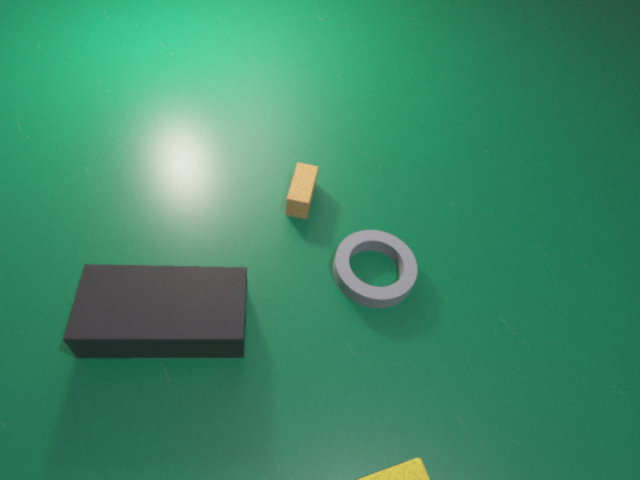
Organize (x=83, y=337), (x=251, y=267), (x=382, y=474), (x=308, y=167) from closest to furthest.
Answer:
1. (x=382, y=474)
2. (x=83, y=337)
3. (x=251, y=267)
4. (x=308, y=167)

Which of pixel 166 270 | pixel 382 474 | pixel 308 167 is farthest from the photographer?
pixel 308 167

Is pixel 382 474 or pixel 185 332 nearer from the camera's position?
pixel 382 474

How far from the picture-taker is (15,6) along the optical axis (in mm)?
952

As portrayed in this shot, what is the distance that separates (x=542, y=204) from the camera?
2.586 feet

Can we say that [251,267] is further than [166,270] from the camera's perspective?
Yes

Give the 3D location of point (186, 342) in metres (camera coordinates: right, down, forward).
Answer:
(-0.148, 0.114, 0.531)

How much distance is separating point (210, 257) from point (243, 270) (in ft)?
0.29

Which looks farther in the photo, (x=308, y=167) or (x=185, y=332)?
(x=308, y=167)

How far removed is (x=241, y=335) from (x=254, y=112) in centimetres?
45.5

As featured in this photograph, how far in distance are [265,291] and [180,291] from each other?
0.384 feet

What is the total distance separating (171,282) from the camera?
564mm

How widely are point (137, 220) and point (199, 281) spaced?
0.17 metres

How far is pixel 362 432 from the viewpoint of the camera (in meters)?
0.54

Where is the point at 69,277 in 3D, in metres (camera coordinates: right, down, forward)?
(-0.320, 0.048, 0.611)

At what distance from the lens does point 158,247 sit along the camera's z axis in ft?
2.14

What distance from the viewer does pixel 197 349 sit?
1.795 ft

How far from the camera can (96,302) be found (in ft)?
1.76

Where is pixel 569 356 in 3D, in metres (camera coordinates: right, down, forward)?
(0.326, 0.152, 0.625)

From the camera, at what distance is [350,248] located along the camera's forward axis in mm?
659

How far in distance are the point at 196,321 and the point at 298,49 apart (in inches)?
25.89

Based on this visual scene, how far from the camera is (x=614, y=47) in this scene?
1132mm

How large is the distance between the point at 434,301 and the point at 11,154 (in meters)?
0.66
